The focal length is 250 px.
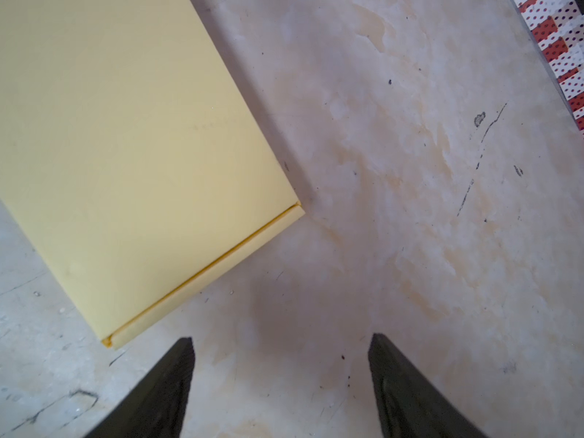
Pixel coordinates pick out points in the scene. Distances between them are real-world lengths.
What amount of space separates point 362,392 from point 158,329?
0.15 m

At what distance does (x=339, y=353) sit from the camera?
0.18 metres

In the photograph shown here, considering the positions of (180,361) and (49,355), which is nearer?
(180,361)

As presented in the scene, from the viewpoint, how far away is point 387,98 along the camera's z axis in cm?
21.0

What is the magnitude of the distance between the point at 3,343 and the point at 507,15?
50.0 cm

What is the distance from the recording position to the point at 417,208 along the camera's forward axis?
21.8 cm

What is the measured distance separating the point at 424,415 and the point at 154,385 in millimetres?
72

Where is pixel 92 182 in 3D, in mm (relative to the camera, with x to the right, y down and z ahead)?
(-101, -17, 118)

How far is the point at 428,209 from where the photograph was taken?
0.22m

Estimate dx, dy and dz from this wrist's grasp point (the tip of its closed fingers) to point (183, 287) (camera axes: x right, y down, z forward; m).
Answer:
(-0.051, -0.015, 0.031)

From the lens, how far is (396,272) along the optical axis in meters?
0.21

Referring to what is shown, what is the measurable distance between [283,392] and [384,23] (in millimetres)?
282

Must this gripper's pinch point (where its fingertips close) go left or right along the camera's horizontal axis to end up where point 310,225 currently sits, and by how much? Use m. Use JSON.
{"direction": "right", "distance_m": 0.019}

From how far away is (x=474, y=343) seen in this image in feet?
0.78

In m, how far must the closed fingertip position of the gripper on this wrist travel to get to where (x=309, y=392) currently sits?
0.10

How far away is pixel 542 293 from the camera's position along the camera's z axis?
0.29 m

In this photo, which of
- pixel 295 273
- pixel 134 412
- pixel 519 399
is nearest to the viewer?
pixel 134 412

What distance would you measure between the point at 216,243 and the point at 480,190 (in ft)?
0.86

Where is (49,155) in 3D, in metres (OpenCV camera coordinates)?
(-0.119, -0.029, 0.113)

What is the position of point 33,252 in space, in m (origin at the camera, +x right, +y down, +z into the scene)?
(-0.127, 0.016, 0.114)

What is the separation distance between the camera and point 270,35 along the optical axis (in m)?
0.17

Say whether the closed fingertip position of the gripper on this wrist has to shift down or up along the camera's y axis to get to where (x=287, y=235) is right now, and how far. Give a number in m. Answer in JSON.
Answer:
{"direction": "up", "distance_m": 0.038}

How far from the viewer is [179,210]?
12.7cm

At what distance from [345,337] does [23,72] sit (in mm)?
236

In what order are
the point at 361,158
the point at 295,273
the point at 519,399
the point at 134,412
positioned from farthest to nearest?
the point at 519,399 → the point at 361,158 → the point at 295,273 → the point at 134,412

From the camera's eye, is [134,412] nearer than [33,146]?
Yes

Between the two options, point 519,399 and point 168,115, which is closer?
point 168,115
